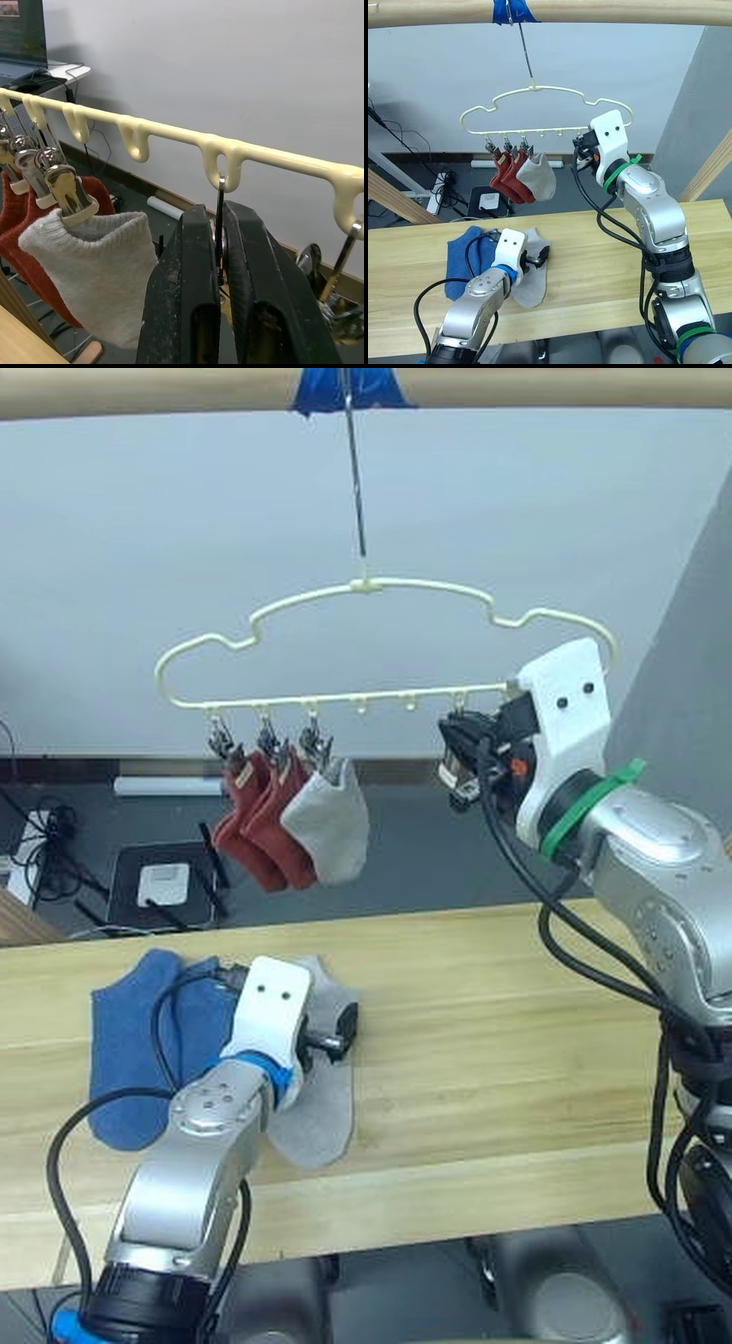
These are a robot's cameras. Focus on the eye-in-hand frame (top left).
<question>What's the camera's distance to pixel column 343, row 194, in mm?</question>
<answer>Approximately 90 millimeters.</answer>
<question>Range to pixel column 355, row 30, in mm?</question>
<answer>Approximately 592 millimeters.</answer>
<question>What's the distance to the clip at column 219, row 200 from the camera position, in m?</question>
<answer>Approximately 0.103 meters.</answer>
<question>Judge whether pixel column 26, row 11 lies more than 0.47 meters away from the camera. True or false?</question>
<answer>True.</answer>
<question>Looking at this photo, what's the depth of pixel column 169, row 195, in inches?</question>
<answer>Approximately 50.2 inches.</answer>
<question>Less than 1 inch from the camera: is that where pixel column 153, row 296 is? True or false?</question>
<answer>False.</answer>
